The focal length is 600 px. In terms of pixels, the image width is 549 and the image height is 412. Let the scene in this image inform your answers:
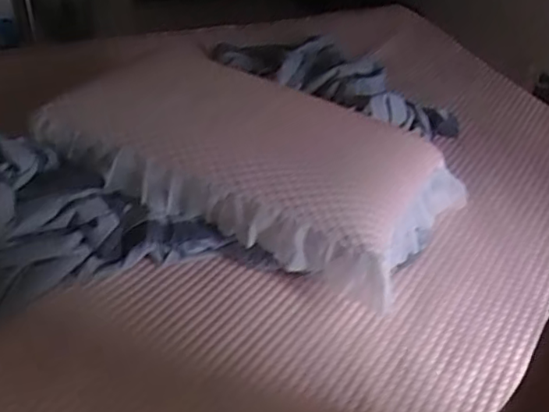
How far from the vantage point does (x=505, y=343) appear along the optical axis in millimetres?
962

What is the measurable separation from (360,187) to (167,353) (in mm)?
411

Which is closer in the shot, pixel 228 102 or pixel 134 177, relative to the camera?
pixel 134 177

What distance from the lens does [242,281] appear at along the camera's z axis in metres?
1.024

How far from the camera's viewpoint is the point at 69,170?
107.8 cm

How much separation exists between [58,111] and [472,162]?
2.789 feet

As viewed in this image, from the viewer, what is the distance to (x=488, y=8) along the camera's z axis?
62.36 inches

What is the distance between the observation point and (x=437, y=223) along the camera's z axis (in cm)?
114.1

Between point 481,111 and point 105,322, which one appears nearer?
point 105,322

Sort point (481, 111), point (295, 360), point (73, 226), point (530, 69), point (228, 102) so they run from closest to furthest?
point (295, 360), point (73, 226), point (228, 102), point (481, 111), point (530, 69)

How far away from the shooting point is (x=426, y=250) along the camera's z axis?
108.9 cm

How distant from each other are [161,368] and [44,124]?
1.727 ft

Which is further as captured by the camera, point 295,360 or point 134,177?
point 134,177

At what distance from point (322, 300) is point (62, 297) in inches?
16.34

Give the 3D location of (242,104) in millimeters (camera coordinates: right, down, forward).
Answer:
(-62, -199, 1191)

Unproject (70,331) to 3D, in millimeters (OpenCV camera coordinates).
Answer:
(-311, 191, 918)

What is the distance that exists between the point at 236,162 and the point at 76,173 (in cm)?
29.1

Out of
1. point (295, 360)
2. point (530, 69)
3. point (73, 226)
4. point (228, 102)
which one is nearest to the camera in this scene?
point (295, 360)

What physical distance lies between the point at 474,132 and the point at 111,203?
2.681ft

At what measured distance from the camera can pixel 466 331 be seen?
979 mm

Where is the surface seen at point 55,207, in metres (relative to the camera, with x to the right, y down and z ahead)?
(-0.372, 0.003, 1.023)

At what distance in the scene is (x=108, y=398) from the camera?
850 millimetres

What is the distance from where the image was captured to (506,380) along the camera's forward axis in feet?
2.987
